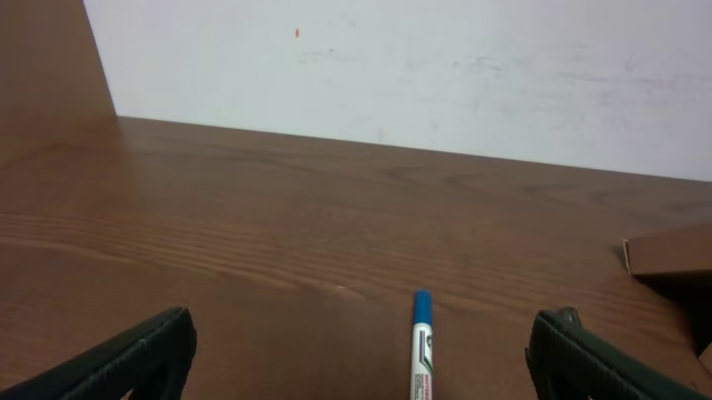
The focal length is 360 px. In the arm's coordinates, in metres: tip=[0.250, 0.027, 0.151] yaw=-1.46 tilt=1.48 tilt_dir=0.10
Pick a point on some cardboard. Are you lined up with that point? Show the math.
Cardboard: pixel (669, 256)
Where the gripper would land if lowered vertically: below the picture
Gap right in the picture ≈ 0.287 m
Gap up in the picture ≈ 0.185 m
Picture right, in the arm's axes = (cos(yaw), sin(yaw)) = (cos(-1.46), sin(-1.46)) = (0.111, -0.994)
Picture up, in the arm's axes = (-sin(yaw), cos(yaw)) = (0.994, 0.111)
Move = gap right * picture right + gap up * picture up = 0.287 * (0.111, -0.994) + 0.185 * (0.994, 0.111) = (0.216, -0.265) m
New position = tip + move = (0.250, 0.027) + (0.216, -0.265) = (0.466, -0.238) m
Distance to move = sqrt(0.216^2 + (-0.265)^2) = 0.342 m
Lined up (within 0.02 m)? 0.342 >= 0.02, so no
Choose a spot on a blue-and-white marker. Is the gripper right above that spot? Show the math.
Blue-and-white marker: pixel (421, 361)
Where the gripper would land if lowered vertically: below the picture
Gap right in the picture ≈ 0.054 m
Gap up in the picture ≈ 0.095 m
Picture right, in the arm's axes = (cos(yaw), sin(yaw)) = (cos(-1.46), sin(-1.46)) = (0.111, -0.994)
Picture up, in the arm's axes = (-sin(yaw), cos(yaw)) = (0.994, 0.111)
Move = gap right * picture right + gap up * picture up = 0.054 * (0.111, -0.994) + 0.095 * (0.994, 0.111) = (0.100, -0.043) m
New position = tip + move = (0.250, 0.027) + (0.100, -0.043) = (0.350, -0.016) m
Distance to move = sqrt(0.100^2 + (-0.043)^2) = 0.109 m
Lined up (within 0.02 m)? 0.109 >= 0.02, so no
